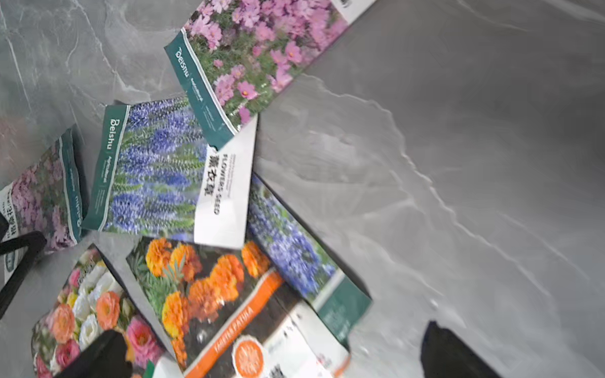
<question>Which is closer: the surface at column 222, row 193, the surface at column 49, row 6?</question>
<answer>surface at column 222, row 193</answer>
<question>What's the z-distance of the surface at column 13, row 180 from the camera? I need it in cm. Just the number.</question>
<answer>39.3</answer>
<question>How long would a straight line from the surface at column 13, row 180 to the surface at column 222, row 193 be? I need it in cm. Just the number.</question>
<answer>33.6</answer>
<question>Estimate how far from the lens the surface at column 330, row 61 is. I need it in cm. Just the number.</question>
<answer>22.7</answer>
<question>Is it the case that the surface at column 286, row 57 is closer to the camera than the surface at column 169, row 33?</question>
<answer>Yep</answer>
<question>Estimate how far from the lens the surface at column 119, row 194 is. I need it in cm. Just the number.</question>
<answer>30.2</answer>
